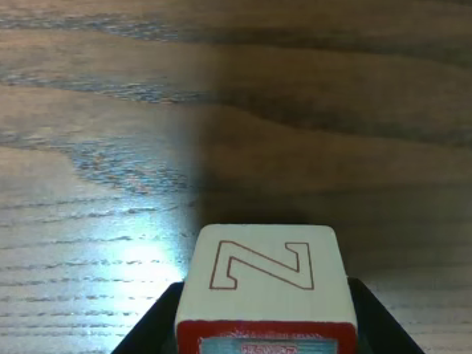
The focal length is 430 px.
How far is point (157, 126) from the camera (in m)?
0.10
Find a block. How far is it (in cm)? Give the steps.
Position in the image: (267, 318)
Edge pixels: (178, 310), (353, 310)
Size in pixels = 353 - 178 = 175 px
Physical size ≈ 3.0 cm
Distance = focal length · physical size / size in pixels = 430 · 3.0 / 175 = 7.4 cm
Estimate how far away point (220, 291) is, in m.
0.08
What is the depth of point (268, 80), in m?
0.09
